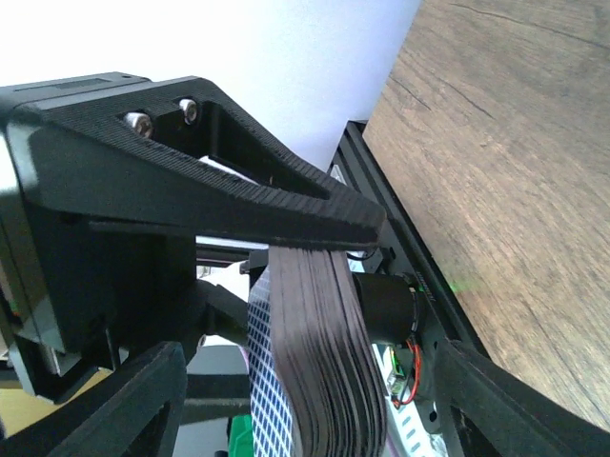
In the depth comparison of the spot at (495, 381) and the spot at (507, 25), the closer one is the spot at (495, 381).
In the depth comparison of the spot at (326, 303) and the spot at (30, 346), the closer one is the spot at (326, 303).
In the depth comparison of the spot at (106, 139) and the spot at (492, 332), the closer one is the spot at (106, 139).
